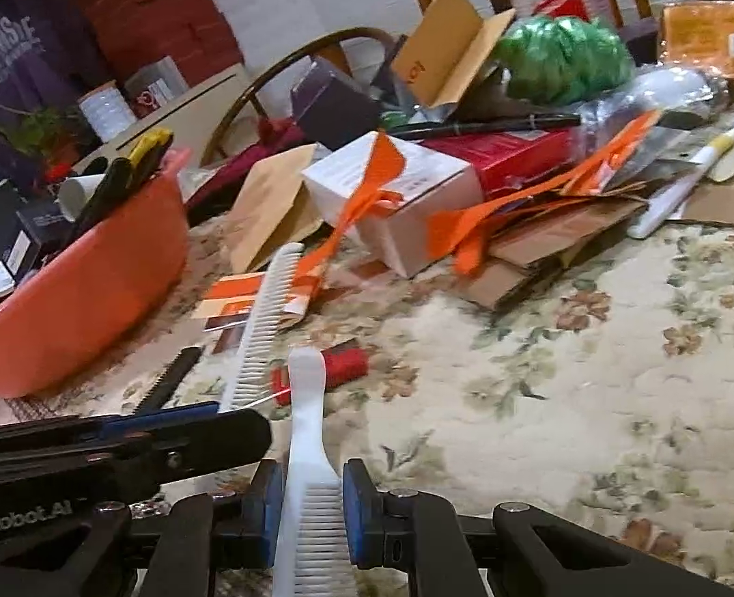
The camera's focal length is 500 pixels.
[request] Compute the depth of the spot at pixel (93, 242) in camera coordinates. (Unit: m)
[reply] 0.317 meters
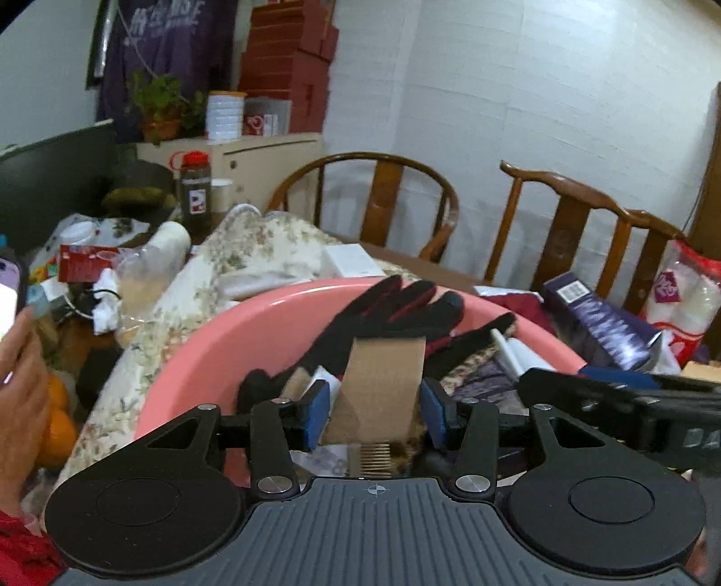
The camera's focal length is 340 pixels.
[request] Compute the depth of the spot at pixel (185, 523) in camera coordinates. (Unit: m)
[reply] 0.043 meters
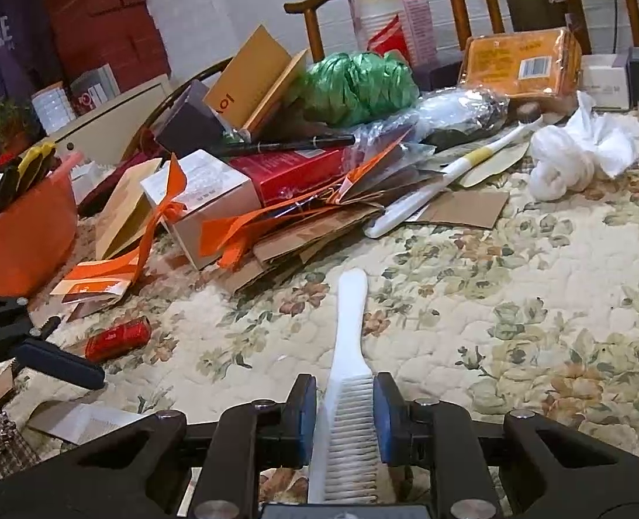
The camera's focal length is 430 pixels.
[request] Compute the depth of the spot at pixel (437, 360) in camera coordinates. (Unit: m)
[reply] 0.173 meters
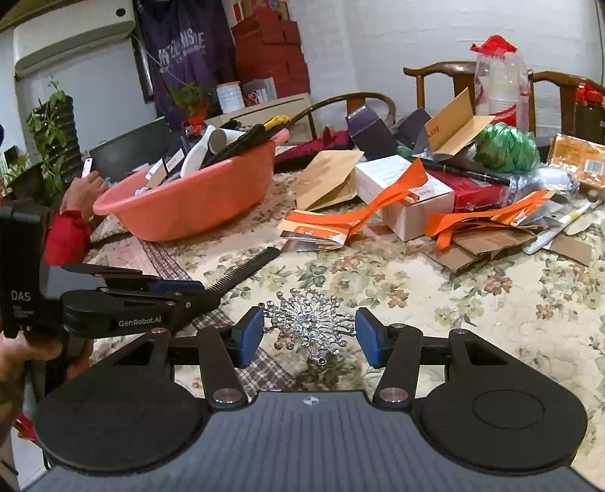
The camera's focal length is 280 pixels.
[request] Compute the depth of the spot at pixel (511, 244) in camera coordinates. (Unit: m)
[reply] 0.210 meters
